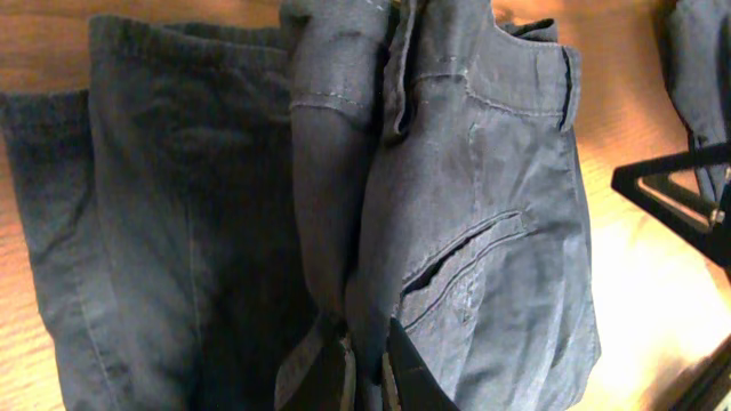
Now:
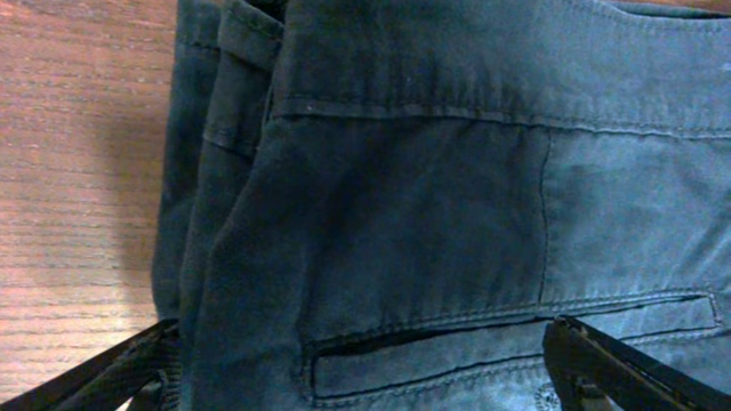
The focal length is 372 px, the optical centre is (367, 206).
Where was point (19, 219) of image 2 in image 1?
out of view
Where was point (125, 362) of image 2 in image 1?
on the gripper
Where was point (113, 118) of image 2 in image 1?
out of view
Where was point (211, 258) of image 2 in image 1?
moved
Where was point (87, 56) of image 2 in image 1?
out of view
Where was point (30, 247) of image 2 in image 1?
out of view
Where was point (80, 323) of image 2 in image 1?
out of view
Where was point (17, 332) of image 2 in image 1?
out of view
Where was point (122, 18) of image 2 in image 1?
out of view
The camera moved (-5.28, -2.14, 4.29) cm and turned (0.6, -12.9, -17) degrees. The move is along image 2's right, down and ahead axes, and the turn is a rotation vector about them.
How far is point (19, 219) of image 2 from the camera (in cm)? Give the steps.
In image 1: out of view, so can't triangulate
Depth ~ 10.5 cm
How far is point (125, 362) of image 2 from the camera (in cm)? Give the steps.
In image 1: it moves with the camera, so can't triangulate
Depth ~ 7.1 cm
